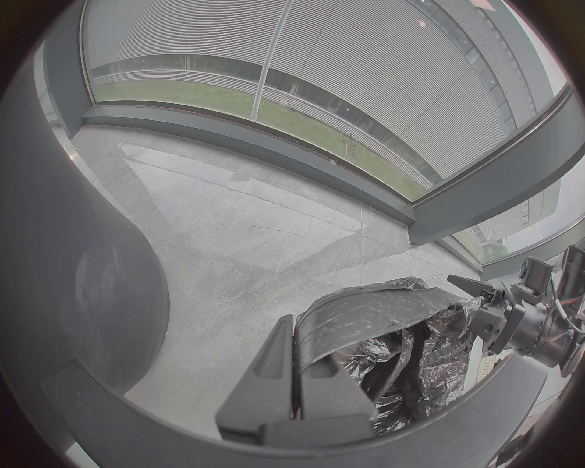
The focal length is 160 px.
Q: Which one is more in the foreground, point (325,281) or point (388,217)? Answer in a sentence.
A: The closer one is point (325,281).
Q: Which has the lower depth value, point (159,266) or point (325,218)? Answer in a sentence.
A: Pretty sure it's point (159,266).
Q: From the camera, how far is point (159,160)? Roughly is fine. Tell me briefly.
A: About 306 millimeters from the camera.
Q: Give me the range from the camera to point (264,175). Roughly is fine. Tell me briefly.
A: Somewhere near 399 millimeters.
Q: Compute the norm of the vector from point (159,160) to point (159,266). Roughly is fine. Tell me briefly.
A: About 279 millimeters.
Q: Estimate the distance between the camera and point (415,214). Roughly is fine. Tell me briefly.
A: About 532 millimeters.
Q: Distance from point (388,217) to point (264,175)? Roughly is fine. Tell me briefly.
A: Around 458 millimeters.
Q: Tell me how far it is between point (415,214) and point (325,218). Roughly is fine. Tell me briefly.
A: Roughly 419 millimeters in a straight line.
